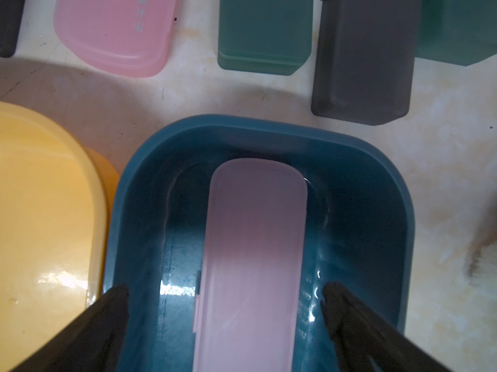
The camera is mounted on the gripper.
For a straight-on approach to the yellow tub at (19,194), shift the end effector 16 cm left and 1 cm up.
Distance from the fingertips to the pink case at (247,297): 7 cm.
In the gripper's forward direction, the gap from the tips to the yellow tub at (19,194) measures 7 cm.
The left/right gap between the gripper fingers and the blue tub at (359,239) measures 10 cm right.
